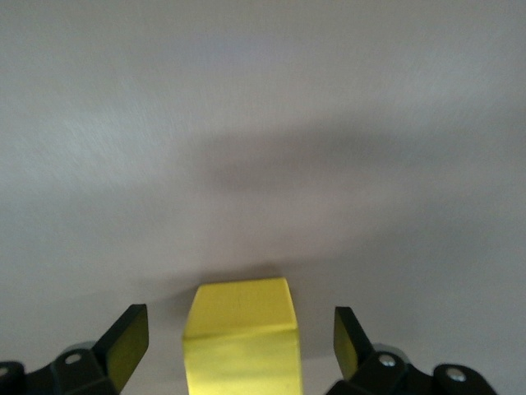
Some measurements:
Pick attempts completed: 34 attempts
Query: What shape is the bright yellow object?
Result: a rectangular block
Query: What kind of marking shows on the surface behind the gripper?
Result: soft, blurry shadows
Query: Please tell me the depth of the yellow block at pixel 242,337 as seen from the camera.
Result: Its depth is about 131 millimeters.
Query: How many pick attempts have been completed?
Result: 34 attempts
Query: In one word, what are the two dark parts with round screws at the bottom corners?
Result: fingers
